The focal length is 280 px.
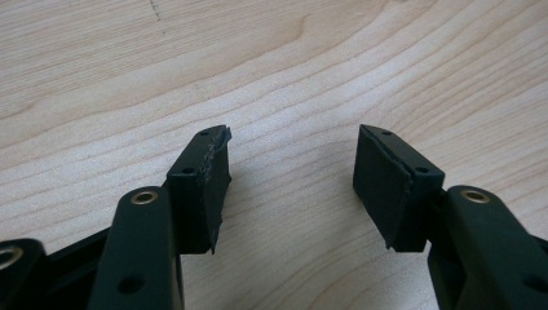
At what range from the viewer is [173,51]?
5.35 inches

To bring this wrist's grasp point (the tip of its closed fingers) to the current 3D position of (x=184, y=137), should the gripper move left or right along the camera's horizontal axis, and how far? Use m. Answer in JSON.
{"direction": "left", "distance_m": 0.047}

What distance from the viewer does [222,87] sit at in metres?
0.127

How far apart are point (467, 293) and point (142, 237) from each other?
0.215ft

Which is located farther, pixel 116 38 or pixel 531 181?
pixel 116 38

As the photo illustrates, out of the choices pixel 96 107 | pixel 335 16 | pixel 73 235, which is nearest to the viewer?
pixel 73 235

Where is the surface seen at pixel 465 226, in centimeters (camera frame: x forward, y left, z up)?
(5.8, -4.0, -1.5)

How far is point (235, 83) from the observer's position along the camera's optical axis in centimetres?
12.8

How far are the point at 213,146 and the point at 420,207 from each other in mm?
60

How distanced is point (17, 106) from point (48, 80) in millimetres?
17

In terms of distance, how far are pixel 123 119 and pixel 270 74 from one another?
0.068 meters

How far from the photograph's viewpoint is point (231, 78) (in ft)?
0.425

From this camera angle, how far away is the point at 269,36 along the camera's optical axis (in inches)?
5.53

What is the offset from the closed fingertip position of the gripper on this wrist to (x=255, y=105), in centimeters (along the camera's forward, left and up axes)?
(1.2, 1.8, 2.4)

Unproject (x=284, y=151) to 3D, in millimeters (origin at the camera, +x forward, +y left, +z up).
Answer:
(114, -4, 1)

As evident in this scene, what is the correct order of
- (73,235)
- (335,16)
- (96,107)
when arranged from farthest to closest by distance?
(335,16) → (96,107) → (73,235)

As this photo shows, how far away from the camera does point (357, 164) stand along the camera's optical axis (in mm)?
103

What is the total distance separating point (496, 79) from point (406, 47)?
1.71 inches

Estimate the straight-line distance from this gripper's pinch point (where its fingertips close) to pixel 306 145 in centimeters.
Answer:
0.8

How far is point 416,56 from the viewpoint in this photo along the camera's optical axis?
13.6 cm

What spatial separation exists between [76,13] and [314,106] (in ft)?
0.441

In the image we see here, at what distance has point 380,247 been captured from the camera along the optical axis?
99 millimetres

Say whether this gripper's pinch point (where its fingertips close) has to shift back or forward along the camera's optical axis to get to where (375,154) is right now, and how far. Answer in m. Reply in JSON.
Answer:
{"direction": "back", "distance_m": 0.027}

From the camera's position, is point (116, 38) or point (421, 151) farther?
point (116, 38)

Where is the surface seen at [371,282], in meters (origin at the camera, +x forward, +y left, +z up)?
(0.094, -0.033, -0.043)

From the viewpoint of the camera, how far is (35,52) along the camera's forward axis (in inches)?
5.30
